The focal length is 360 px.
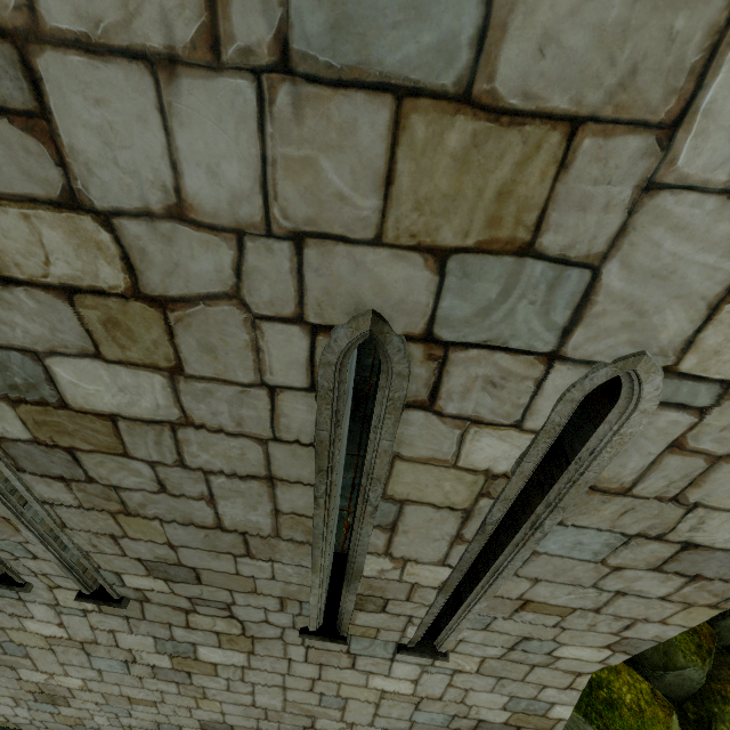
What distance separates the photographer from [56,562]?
3135 mm

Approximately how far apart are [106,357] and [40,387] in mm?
471

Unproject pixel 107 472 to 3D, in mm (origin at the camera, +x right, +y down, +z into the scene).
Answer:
(-1524, 638, 2162)

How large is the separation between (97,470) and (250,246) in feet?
6.02

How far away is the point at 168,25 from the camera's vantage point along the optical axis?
873 mm

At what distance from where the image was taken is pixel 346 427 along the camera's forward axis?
222cm

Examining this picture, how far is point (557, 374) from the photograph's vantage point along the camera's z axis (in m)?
1.37

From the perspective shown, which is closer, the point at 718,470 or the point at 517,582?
the point at 718,470

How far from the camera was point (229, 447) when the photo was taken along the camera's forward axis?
1.87 metres

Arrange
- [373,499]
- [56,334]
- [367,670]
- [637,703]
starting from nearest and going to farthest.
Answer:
1. [56,334]
2. [373,499]
3. [367,670]
4. [637,703]

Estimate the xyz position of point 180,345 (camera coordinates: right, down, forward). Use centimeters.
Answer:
(-75, -8, 148)

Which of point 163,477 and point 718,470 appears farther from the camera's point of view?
point 163,477

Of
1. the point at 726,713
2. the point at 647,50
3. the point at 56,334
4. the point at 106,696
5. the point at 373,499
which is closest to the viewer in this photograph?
the point at 647,50

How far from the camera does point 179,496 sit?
7.37 feet

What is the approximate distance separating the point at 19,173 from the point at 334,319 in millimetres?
1057

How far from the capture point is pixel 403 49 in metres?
0.85

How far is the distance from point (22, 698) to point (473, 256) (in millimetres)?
8356

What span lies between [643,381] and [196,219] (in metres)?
1.64

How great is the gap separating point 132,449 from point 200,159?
161cm

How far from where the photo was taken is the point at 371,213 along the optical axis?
109 cm

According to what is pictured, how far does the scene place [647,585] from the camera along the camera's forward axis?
7.61ft

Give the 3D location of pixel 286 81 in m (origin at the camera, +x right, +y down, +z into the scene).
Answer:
(-0.20, -0.71, 0.92)

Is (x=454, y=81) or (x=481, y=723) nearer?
(x=454, y=81)
